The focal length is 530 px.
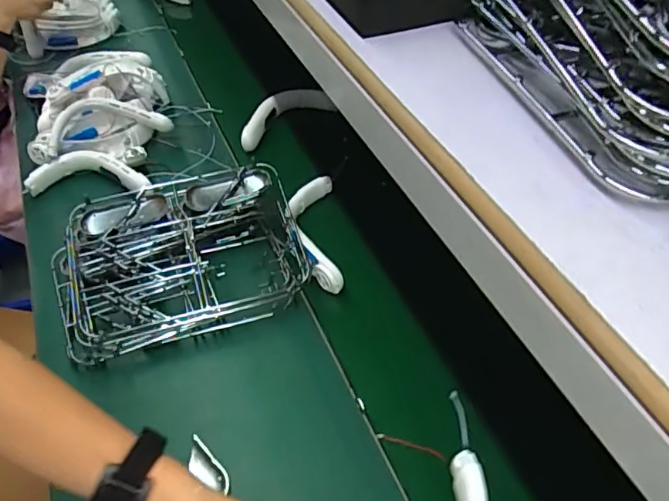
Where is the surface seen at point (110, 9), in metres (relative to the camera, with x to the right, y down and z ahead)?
(-0.545, -0.587, 1.260)

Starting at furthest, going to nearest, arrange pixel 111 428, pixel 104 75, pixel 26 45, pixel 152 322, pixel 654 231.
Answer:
1. pixel 26 45
2. pixel 104 75
3. pixel 152 322
4. pixel 111 428
5. pixel 654 231

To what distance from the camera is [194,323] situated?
2.365 ft

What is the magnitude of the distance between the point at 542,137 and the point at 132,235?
60.7cm

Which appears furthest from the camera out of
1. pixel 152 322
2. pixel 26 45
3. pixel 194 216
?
pixel 26 45

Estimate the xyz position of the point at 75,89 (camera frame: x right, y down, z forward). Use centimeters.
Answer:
(-49.6, -30.8, 98.5)

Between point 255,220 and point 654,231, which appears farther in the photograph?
point 255,220

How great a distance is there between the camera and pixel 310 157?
3.430 ft

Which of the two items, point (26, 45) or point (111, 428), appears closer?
point (111, 428)

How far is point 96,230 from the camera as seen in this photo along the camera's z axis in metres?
0.79

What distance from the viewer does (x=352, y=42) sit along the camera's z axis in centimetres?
41.5

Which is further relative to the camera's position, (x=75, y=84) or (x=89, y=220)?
(x=75, y=84)

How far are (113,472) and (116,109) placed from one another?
0.76 m

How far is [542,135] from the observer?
34.6cm

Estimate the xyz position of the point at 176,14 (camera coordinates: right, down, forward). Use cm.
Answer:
(-42.7, -63.8, 141.0)

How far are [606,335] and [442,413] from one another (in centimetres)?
50.4

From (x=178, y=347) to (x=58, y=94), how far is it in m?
0.59

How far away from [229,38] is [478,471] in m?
1.26

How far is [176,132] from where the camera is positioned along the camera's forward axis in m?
1.05

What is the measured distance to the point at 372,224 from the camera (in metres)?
0.94

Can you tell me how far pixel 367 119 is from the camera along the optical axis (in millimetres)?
1110

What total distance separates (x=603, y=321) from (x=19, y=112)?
1.21 metres

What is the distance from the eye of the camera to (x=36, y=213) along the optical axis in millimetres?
923
